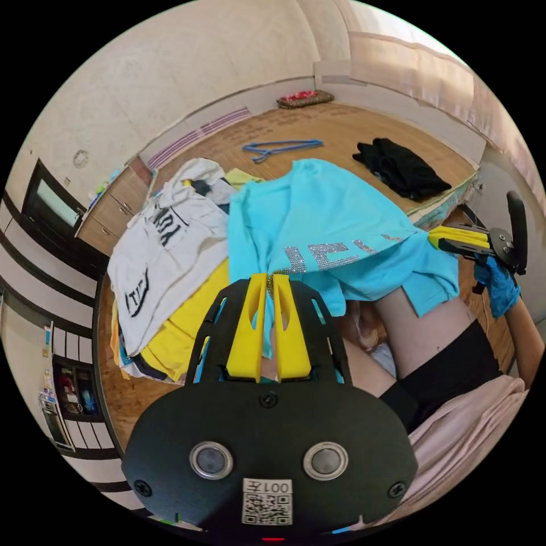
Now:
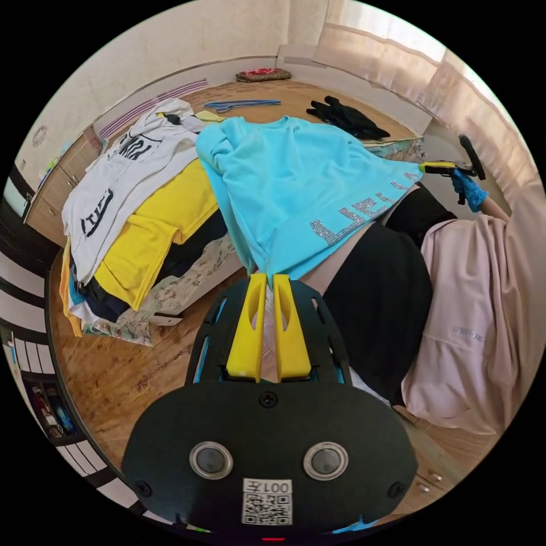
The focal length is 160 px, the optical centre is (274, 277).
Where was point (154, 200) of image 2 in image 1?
[183, 311]
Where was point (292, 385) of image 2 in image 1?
on the gripper
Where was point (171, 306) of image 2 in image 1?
hidden
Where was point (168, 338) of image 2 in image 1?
hidden
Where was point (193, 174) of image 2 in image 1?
[216, 287]
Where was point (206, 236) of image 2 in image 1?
hidden
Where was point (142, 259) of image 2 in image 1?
[178, 357]
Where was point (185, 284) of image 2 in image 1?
hidden
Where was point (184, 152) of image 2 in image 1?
[209, 250]
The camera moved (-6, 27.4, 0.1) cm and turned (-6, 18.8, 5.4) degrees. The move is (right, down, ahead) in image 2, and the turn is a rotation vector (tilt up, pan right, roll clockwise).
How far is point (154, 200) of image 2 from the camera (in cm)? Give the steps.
Match in image 1: (183, 311)
Lens distortion: too large to triangulate
Depth by eye: about 30.0 cm
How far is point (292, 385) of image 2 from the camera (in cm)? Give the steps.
Match in image 1: it moves with the camera, so can't triangulate
Depth by eye: about 5.1 cm
